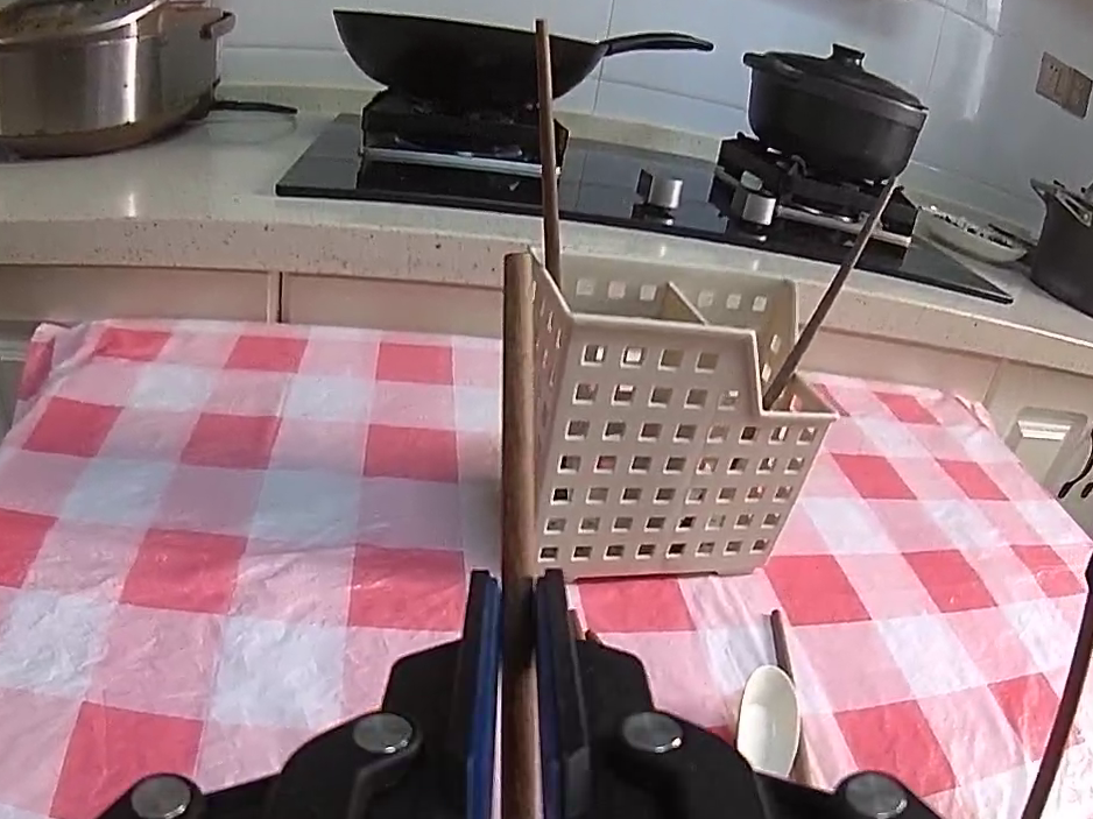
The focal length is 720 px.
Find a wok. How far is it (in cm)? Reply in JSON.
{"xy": [452, 64], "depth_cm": 65.7}
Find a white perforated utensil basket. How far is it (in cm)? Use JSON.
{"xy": [667, 468], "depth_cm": 32.9}
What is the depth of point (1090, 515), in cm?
84.9
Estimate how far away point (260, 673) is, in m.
0.281
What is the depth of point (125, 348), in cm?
49.1
